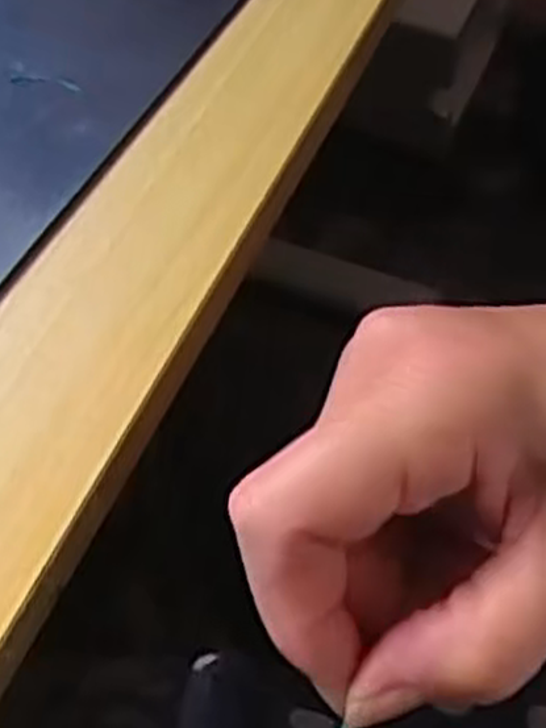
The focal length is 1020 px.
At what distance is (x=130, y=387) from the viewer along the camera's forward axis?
0.226m

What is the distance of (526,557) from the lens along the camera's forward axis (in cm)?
21.9

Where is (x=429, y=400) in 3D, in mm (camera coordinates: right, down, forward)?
(31, 7, 206)

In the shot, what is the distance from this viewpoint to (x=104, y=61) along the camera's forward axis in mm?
268

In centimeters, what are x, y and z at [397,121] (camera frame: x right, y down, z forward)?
(15.0, -28.9, 119.8)

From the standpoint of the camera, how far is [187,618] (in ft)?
3.445

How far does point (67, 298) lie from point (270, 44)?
91 millimetres

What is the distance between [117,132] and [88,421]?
78 mm

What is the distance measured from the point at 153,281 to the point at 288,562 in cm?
7.3

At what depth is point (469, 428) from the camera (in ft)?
0.674

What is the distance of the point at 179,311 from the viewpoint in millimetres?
235

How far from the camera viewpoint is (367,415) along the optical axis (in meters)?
0.208

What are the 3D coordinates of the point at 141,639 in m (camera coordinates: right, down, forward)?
(-0.125, 0.257, 1.012)

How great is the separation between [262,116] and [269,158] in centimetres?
1.3

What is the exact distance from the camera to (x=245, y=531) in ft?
0.683

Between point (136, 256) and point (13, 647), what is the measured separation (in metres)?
0.089

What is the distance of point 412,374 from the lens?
0.690ft

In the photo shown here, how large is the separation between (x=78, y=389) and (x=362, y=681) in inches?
3.34
